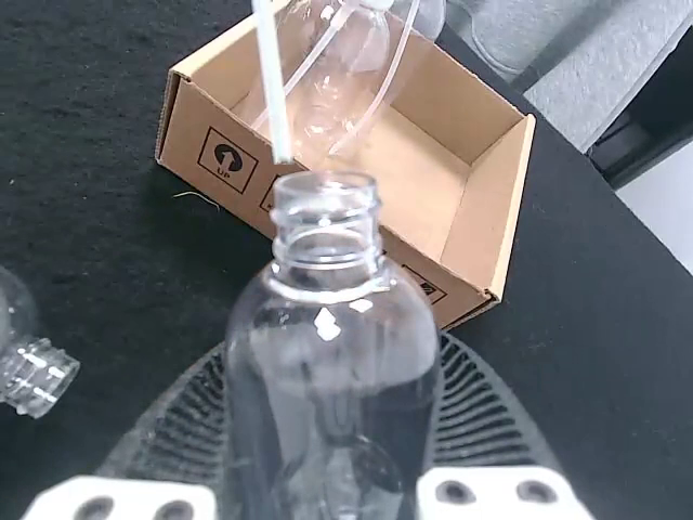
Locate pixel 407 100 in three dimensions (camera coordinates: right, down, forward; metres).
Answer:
(0.042, -0.096, 0.307)

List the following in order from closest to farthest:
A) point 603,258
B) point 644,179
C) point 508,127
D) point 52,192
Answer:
1. point 52,192
2. point 508,127
3. point 603,258
4. point 644,179

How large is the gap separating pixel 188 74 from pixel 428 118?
0.172 m

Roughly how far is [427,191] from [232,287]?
0.455 feet

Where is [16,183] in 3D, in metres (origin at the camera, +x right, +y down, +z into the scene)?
(-0.121, -0.027, 0.186)

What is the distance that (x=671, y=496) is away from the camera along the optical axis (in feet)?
0.843

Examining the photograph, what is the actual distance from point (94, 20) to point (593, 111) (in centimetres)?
41.3

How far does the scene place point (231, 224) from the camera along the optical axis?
21.9 centimetres

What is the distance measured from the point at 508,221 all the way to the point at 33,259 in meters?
0.194

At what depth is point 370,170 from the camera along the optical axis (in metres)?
0.276

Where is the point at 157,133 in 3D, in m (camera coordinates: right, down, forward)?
(-0.083, -0.055, 0.225)

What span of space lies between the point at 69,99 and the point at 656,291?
377 millimetres

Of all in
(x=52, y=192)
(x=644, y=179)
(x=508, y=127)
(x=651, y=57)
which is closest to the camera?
(x=52, y=192)

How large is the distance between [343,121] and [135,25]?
117 millimetres

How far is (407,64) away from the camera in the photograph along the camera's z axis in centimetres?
23.9

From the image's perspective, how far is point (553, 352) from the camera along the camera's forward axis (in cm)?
27.1

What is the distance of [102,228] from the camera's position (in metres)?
0.192

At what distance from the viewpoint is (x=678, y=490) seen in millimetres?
262

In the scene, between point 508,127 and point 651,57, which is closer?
point 508,127

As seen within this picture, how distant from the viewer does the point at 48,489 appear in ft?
0.477

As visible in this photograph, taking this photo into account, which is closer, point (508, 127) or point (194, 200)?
point (194, 200)

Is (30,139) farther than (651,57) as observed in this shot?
No

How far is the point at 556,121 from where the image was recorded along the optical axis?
0.468m
